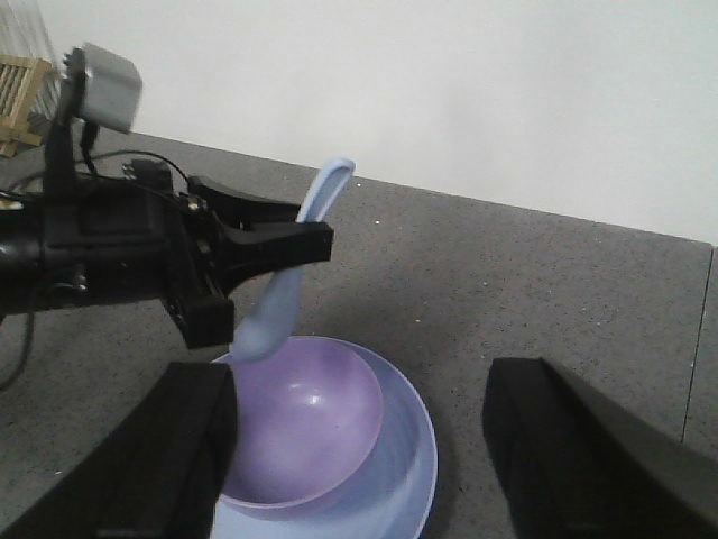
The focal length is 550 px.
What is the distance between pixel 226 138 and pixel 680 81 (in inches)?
23.84

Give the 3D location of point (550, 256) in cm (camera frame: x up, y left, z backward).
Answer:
(-0.5, -19.9, -57.8)

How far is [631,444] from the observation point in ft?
0.280

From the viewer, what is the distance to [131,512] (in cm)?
7.3

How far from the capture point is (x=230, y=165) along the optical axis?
82.0cm

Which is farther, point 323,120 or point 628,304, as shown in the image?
point 323,120

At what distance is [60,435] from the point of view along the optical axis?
0.462m

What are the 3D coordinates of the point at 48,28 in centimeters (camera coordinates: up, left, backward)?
(37.2, 51.5, -93.2)

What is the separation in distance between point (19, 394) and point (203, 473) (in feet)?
1.655

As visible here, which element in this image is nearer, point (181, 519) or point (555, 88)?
point (181, 519)

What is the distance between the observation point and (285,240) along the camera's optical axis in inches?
11.84

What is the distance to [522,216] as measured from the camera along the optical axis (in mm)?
640

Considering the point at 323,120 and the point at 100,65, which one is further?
the point at 323,120

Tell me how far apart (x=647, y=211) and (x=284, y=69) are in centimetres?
46.1

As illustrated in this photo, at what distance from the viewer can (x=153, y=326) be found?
55.7 centimetres

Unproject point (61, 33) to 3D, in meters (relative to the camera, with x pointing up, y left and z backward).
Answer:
(0.360, 0.488, -0.921)

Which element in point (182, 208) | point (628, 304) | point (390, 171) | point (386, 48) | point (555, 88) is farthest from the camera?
point (390, 171)

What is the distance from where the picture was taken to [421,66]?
0.616 meters

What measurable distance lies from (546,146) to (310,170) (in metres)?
0.330

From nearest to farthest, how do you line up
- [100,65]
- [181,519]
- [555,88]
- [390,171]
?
1. [181,519]
2. [100,65]
3. [555,88]
4. [390,171]

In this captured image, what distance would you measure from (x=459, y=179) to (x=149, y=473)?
624mm

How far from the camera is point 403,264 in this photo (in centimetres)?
59.3
